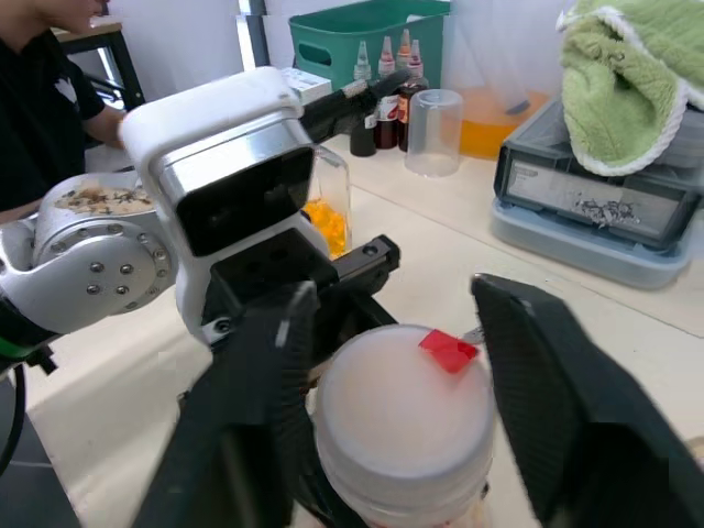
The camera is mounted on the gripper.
Along the viewing direction, how far away is the surface at <190, 272> (centimeters)?
Answer: 14.1
What is the range offset of the surface at <34, 23> behind the surface at <40, 317> (centimeters)?
Answer: 62.0
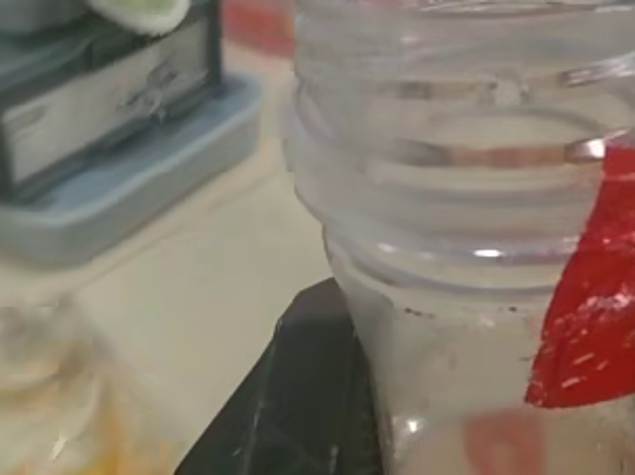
Along the viewing direction, how far away is the surface at <350, 387> (centimeters)?
Answer: 6.8
What is the range offset of the surface at <22, 68> behind the surface at <354, 391> (centimeters)?
Answer: 30.1
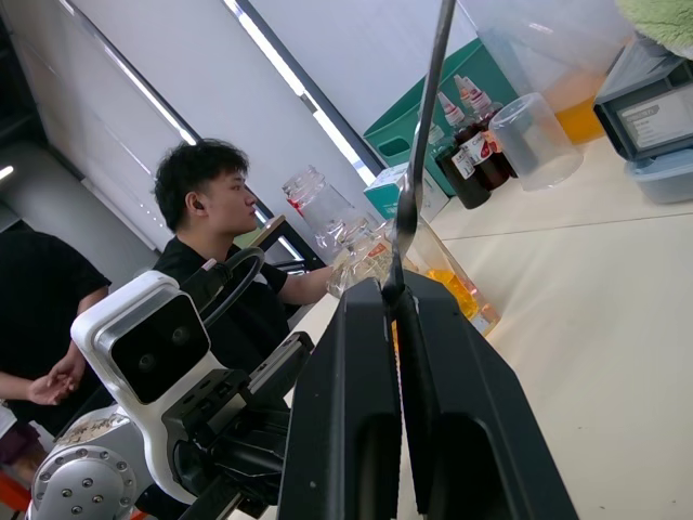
Along the viewing direction, how far away is the surface at <671, 73> (centimeters)?
Answer: 28.4
What is the range offset of the surface at <545, 57> behind the surface at <249, 401> (centimeters)?
Answer: 25.6
